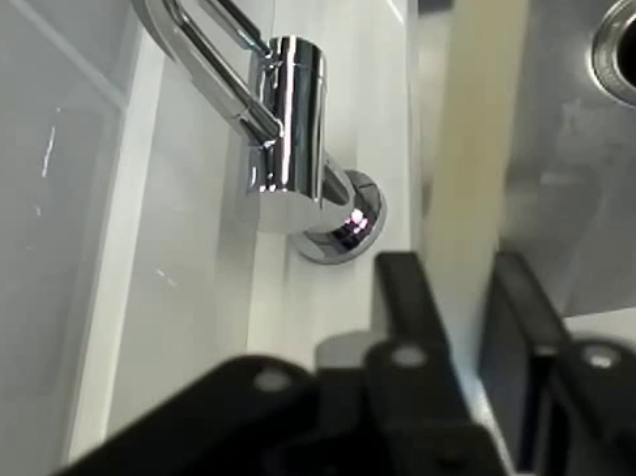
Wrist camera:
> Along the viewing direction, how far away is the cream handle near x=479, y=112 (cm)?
About 15.4 centimeters
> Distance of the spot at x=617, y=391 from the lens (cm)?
About 12.2 centimeters
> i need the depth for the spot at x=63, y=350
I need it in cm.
About 39.8 centimeters
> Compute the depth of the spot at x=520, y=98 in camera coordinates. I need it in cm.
About 71.8 centimeters
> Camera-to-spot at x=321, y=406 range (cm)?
About 12.5 centimeters
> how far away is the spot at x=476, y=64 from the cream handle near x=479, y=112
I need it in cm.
About 0.8 centimeters
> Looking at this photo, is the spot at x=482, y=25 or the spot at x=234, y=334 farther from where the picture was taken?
The spot at x=234, y=334
